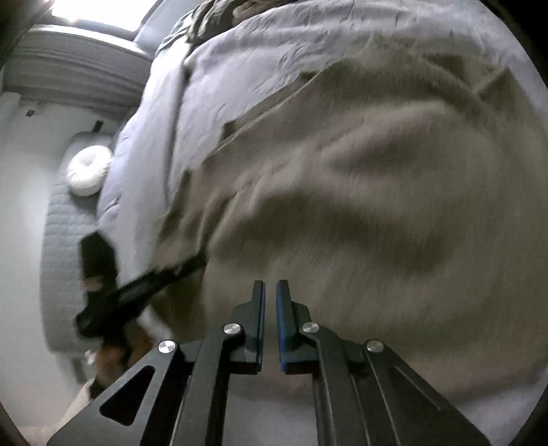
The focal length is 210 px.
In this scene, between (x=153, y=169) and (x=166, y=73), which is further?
(x=166, y=73)

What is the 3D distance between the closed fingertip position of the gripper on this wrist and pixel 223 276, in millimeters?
89

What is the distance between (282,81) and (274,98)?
2.4 centimetres

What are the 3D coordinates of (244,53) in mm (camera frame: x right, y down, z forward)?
(-41, -292, 250)

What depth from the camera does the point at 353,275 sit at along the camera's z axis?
13.3 centimetres

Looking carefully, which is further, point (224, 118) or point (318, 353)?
point (224, 118)

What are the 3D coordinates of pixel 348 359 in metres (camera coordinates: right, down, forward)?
(0.030, 0.048, 0.065)

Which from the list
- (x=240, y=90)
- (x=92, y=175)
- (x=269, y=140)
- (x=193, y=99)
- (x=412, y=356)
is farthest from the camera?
(x=92, y=175)

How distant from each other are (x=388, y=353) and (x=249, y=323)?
0.061m

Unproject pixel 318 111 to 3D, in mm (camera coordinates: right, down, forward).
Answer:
(44, -109, 164)

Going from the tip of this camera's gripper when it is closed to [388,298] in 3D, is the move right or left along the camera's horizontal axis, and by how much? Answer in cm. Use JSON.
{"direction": "right", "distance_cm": 7.6}

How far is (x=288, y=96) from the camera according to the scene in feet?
0.606

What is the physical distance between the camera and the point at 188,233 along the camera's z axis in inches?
10.54

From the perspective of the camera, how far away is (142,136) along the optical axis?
49.3 cm

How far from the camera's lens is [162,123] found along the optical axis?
1.355ft

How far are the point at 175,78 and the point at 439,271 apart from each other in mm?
683

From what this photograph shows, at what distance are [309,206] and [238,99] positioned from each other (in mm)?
195

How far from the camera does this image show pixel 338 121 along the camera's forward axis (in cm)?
15.4

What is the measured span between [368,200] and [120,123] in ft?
8.102

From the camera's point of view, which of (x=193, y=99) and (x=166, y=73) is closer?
(x=193, y=99)

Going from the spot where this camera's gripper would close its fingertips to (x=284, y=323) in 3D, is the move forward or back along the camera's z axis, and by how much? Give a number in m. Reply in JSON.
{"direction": "back", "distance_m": 0.043}

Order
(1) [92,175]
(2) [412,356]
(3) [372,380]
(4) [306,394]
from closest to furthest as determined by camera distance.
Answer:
(3) [372,380] < (2) [412,356] < (4) [306,394] < (1) [92,175]

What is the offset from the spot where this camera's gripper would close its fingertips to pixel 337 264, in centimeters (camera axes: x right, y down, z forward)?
(4.7, -1.4, 1.3)

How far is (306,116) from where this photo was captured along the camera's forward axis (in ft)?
0.564

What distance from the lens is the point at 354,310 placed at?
128 millimetres

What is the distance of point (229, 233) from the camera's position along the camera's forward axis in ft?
0.669

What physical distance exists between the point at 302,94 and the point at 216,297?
22.0cm
